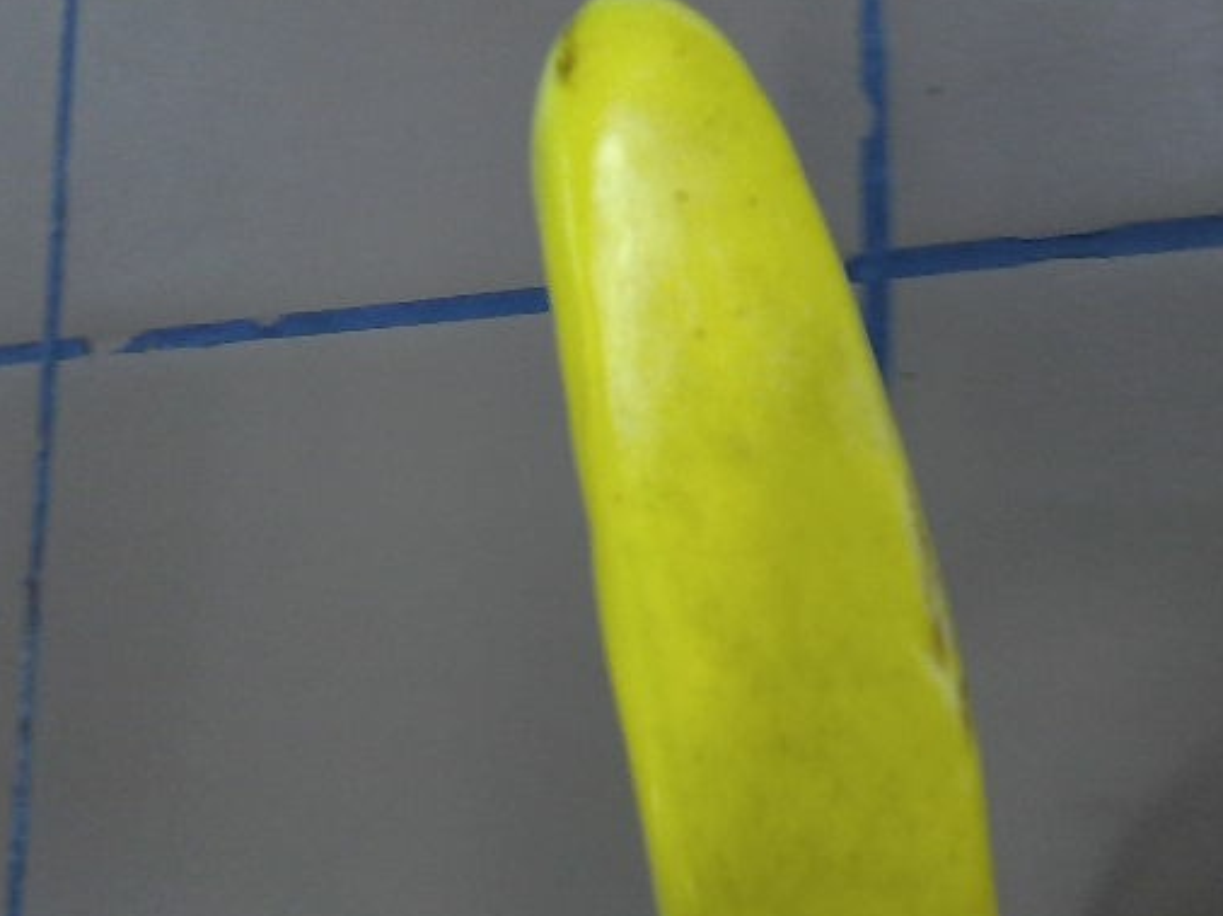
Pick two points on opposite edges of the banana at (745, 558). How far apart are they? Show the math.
True span ≈ 3.8 cm
Opposite edges: (598, 588), (925, 523)
Apparent span = √((925 - 598)² + (588 - 523)²) = 333 px
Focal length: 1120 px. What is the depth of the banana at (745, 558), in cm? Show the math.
Depth = focal length · true span / apparent span = 1120 · 3.8 / 333 = 12.8 cm
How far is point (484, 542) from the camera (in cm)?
42.5
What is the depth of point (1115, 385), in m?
0.344
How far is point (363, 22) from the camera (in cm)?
46.8
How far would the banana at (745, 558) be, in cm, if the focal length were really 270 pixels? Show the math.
Depth = focal length · true span / apparent span = 270 · 3.8 / 333 = 3.1 cm
